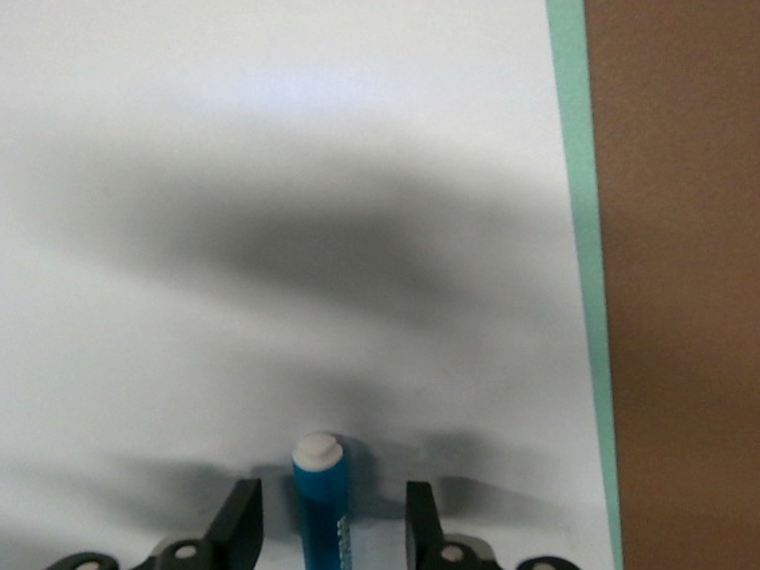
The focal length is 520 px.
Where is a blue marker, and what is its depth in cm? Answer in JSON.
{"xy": [321, 475], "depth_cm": 14.9}
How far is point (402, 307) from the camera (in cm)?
15.1
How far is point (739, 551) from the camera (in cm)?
17.7
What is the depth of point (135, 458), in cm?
16.5
